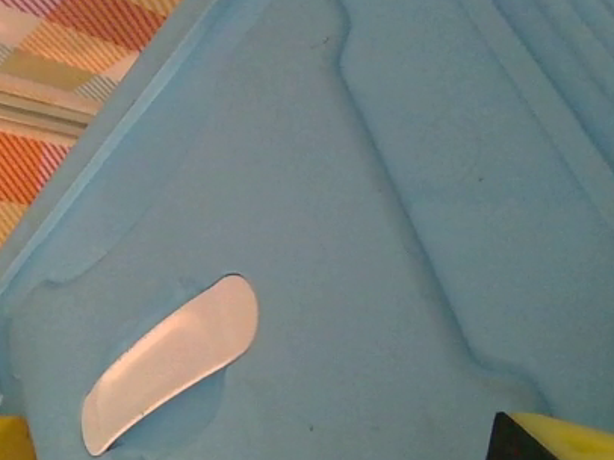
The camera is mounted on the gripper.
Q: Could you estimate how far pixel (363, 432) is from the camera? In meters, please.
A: Roughly 0.153 m.
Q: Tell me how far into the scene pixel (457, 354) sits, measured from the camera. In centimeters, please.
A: About 13.8 cm.
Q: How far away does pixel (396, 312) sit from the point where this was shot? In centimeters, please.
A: About 15.0 cm.
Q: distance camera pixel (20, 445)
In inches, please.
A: Pixel (20, 445) sits about 3.4 in away.
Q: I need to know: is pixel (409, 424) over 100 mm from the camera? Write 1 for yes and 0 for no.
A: 1
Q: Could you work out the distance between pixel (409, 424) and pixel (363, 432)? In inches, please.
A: Best guess: 0.6 in.
